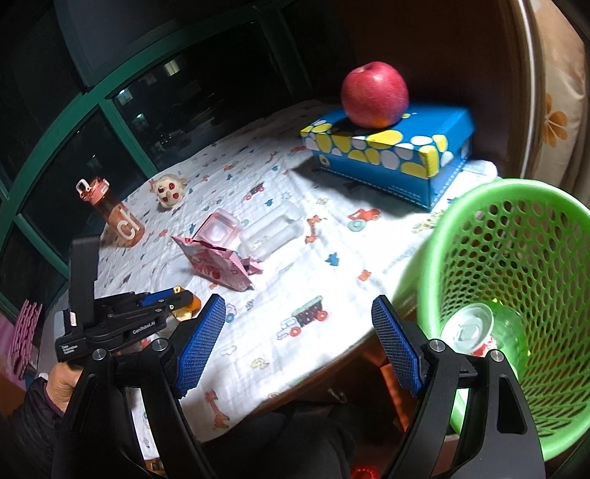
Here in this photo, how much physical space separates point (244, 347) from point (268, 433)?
189mm

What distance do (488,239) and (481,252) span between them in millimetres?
19

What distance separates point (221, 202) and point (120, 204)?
1.001 ft

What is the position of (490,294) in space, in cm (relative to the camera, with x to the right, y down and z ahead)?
(31.6, 9.1, 26.8)

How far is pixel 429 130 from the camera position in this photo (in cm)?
20.4

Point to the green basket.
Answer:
(522, 227)

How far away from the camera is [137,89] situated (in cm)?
49.5

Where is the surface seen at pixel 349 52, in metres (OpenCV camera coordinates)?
(0.145, -0.508, 0.462)

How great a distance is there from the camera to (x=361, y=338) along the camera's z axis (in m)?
0.186

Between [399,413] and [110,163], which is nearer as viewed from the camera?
[399,413]

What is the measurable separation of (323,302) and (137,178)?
771 millimetres

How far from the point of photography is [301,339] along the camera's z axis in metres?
0.206

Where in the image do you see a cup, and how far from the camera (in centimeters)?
(471, 329), 25.6 centimeters

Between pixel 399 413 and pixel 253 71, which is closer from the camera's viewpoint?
pixel 399 413

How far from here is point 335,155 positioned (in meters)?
0.326

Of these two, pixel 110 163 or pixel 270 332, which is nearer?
pixel 270 332

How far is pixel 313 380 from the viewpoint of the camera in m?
0.179

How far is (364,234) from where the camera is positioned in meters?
0.261

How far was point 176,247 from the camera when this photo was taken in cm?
41.9
